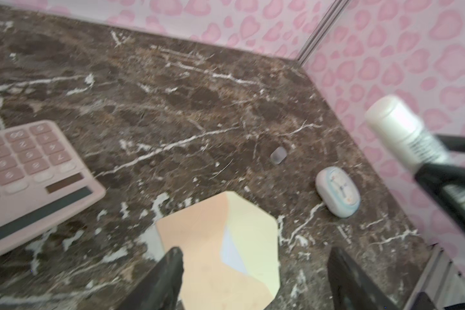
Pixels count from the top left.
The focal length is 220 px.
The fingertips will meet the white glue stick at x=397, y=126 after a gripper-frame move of 0.09 m right, 0.03 m up and 0.06 m forward.
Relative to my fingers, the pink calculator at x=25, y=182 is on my left.
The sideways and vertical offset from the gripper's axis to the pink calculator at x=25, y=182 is 0.24 m left and 0.06 m down.
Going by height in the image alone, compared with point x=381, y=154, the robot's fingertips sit lower.
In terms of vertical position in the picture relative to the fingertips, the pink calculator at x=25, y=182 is further up.
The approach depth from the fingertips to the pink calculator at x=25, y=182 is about 0.13 m.
